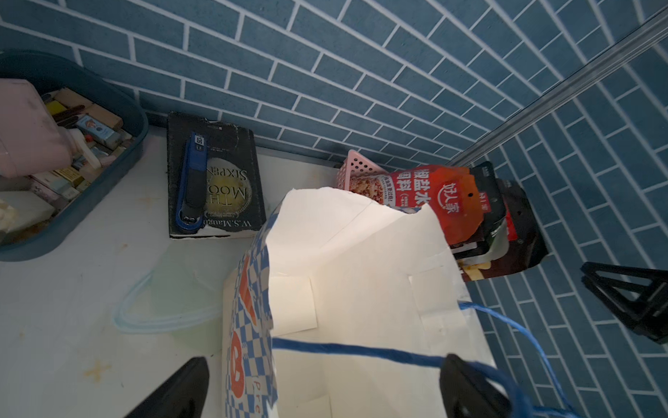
* **pixel 580,88 depth value:** 584 mm
* **additional distance pixel 554,83 beyond pixel 173,123:** 193 mm
* **lens-to-pixel 141,40 distance:** 321 mm
* **pixel 592,344 depth value:** 554 mm
* **pixel 465,105 depth (from camera):** 591 mm
* **range pixel 580,88 to pixel 554,83:** 50 mm
* **pixel 152,341 camera range:** 294 mm
